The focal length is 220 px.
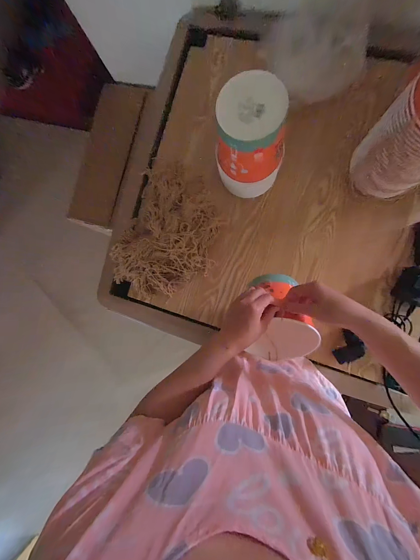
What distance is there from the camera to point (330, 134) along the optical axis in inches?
24.00

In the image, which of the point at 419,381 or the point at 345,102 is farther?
the point at 345,102

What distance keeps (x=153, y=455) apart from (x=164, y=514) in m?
0.07

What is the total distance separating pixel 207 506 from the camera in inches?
7.75

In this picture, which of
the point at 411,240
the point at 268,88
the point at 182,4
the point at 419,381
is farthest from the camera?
the point at 182,4

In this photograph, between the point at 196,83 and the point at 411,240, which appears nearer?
the point at 411,240

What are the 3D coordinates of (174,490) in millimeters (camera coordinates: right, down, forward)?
(-34, 198, 207)

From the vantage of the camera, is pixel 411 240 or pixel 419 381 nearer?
pixel 419 381

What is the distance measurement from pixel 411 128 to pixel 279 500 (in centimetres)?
56.6

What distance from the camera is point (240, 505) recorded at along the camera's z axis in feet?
0.65

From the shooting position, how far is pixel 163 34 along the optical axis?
635mm

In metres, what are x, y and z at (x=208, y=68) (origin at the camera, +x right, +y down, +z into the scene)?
(-0.005, -0.612, 0.637)

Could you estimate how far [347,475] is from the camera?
0.23 meters

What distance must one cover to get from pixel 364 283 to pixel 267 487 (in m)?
0.52

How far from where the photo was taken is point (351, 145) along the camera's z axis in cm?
58.4

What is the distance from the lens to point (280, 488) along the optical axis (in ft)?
0.70

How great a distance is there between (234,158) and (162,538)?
545mm

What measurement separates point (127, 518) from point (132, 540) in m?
0.02

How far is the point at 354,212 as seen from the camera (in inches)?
22.38

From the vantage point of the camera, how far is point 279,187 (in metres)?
0.61

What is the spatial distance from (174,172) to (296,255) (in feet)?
1.34

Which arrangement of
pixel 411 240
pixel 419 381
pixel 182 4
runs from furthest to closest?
pixel 182 4, pixel 411 240, pixel 419 381

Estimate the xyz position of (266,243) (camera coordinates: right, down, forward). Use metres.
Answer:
(0.152, -0.098, 0.596)
